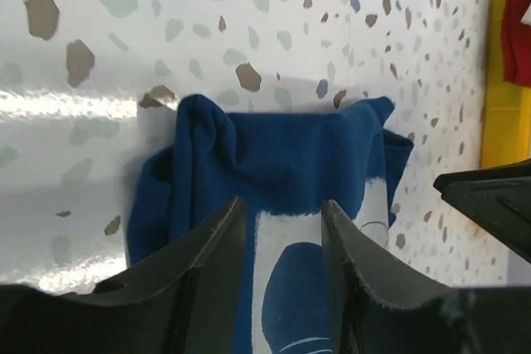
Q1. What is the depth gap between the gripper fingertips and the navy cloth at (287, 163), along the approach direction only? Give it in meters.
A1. 0.052

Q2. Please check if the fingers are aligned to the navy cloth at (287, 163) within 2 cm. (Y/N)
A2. N

